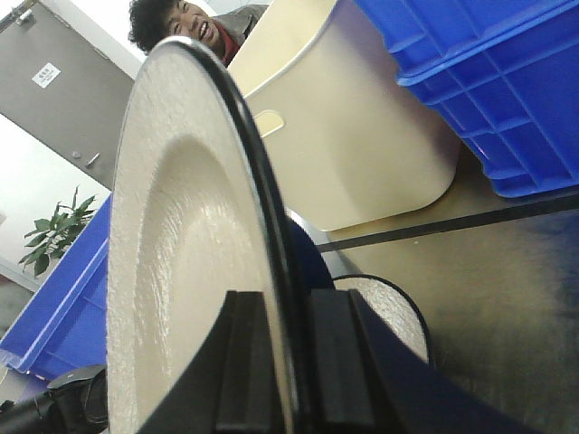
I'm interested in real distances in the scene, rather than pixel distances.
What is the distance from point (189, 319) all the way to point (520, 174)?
33.6 centimetres

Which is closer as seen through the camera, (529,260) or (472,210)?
(529,260)

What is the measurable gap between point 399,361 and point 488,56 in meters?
0.310

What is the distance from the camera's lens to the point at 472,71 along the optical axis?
346mm

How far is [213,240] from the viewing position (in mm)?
184

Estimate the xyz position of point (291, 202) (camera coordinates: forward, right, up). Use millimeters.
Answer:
(603, 5, 0)

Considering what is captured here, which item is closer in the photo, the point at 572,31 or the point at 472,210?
the point at 572,31

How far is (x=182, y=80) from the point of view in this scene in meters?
0.150

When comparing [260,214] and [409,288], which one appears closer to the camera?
[260,214]

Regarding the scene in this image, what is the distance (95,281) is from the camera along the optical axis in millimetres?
764

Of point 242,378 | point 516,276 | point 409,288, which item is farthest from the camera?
point 409,288

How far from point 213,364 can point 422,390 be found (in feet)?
0.124

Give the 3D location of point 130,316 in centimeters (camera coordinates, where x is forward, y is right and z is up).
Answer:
(23.4, -8.2, -6.0)

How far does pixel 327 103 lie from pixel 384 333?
0.359 meters

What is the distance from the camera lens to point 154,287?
0.228m

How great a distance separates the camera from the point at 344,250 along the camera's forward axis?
22.82 inches

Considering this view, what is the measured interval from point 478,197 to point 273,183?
420 mm

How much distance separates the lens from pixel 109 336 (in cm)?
24.0

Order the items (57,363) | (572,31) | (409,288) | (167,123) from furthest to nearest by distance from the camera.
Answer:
(57,363) → (409,288) → (572,31) → (167,123)

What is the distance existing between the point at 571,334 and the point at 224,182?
0.963ft

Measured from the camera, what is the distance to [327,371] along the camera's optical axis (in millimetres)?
83

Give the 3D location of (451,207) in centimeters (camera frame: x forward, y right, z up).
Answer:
(48.7, 17.8, -0.6)

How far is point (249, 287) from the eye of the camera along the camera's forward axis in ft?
0.500
